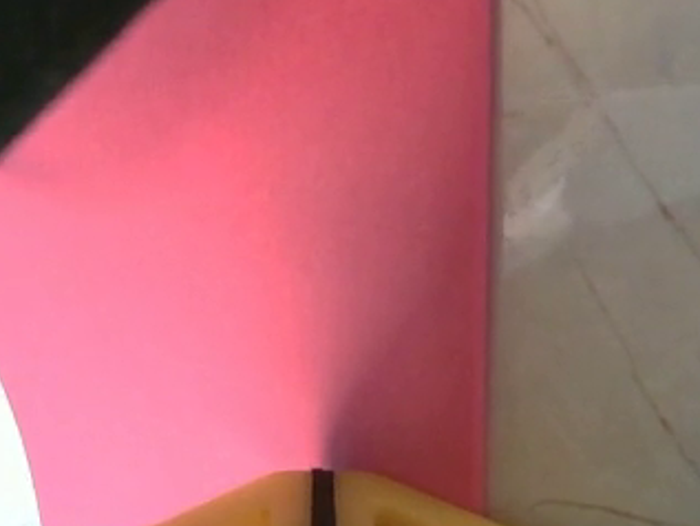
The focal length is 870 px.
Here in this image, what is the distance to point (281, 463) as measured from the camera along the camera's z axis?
9.8 cm

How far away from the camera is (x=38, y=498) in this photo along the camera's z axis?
0.154 meters

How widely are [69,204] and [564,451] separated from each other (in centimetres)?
6.7

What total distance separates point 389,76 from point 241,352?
0.039 metres

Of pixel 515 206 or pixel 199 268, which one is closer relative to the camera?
pixel 515 206

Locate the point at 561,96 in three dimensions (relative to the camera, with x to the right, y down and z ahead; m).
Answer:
(0.015, -0.012, 0.063)

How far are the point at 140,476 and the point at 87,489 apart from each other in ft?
0.065

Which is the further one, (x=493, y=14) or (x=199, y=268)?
(x=199, y=268)

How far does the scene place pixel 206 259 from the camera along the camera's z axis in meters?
0.094

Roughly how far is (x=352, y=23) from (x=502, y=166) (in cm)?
1.7

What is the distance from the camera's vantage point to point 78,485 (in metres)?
0.138

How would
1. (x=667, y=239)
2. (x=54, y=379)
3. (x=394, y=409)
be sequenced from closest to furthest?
(x=667, y=239) < (x=394, y=409) < (x=54, y=379)

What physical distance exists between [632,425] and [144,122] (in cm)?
5.6

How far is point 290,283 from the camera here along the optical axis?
86 mm

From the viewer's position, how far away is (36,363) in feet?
0.436

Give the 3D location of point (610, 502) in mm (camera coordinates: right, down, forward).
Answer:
(21, 19, 73)

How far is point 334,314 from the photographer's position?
0.084 meters

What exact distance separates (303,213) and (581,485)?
0.110ft

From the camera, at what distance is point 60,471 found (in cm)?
14.2

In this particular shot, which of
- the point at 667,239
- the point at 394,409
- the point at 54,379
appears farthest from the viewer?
the point at 54,379

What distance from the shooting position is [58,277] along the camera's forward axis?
0.117 m

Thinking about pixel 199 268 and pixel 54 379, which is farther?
pixel 54 379

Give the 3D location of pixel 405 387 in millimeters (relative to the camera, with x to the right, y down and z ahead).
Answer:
(5, 11, 82)
